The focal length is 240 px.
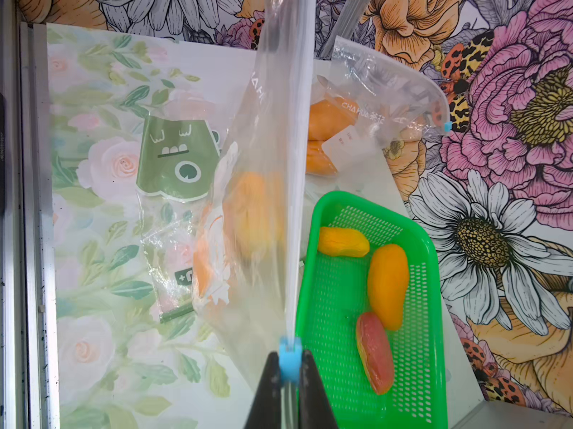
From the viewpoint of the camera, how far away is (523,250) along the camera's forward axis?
1.357 feet

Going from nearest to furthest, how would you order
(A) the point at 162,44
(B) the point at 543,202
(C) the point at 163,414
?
(C) the point at 163,414
(B) the point at 543,202
(A) the point at 162,44

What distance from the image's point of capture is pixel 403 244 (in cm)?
48.9

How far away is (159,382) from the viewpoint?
1.070ft

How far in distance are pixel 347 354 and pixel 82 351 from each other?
402 millimetres

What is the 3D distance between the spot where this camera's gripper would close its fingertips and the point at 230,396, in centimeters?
33.3

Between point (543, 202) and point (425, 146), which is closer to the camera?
point (543, 202)

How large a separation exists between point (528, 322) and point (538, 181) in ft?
0.762

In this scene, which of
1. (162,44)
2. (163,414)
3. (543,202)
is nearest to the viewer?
(163,414)

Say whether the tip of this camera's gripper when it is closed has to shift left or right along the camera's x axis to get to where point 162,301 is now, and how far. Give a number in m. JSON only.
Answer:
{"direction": "left", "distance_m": 0.189}

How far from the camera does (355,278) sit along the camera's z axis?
483 mm

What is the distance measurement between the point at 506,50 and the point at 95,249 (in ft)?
2.361

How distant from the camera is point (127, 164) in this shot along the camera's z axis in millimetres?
418

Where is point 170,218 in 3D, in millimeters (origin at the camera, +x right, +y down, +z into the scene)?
(-195, 7, 407)

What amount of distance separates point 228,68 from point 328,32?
1.011ft

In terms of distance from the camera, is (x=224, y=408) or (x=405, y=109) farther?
(x=405, y=109)

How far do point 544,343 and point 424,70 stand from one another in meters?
0.535

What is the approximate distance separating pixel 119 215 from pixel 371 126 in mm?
436

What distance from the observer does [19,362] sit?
29.2 centimetres

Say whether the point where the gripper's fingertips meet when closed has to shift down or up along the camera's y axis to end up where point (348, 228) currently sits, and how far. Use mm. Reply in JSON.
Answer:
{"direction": "up", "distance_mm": 27}

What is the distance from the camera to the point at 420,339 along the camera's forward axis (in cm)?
40.6

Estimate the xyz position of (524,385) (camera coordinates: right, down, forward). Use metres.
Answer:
(0.446, 0.298, 0.432)

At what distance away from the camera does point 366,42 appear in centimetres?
64.8

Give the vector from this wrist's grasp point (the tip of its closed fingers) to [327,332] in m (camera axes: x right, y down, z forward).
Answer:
(0.073, 0.145, 0.333)

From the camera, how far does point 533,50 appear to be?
1.244 ft

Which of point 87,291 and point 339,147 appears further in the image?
point 339,147

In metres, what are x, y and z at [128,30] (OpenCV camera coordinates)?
(-0.349, -0.378, 0.550)
